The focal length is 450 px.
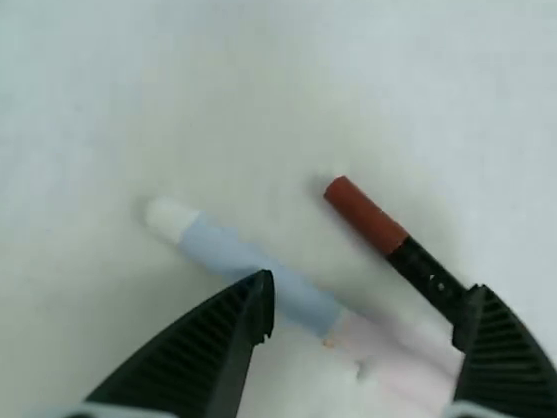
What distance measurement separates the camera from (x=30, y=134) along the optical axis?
0.150m

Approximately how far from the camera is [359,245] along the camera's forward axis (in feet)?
0.468

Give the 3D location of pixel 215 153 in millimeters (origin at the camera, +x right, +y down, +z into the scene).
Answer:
(-20, -18, 147)

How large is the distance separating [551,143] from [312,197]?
0.079 metres

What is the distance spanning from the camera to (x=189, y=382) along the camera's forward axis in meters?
0.089

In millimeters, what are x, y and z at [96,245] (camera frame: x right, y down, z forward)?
(-57, 12, 146)

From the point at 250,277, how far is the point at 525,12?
12.5cm

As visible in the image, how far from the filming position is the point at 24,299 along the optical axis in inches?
5.69

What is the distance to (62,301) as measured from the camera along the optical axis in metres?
0.144

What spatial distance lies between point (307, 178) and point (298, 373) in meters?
0.061

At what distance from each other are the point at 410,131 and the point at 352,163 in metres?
0.022

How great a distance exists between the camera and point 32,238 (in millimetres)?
147

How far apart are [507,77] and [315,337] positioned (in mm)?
105

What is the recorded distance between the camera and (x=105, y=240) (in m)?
0.146

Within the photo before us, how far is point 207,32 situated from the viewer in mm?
152

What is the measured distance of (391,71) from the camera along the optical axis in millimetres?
147

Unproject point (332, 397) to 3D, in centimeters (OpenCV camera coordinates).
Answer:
(1.7, 5.8, 13.8)

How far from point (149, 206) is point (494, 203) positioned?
0.110m
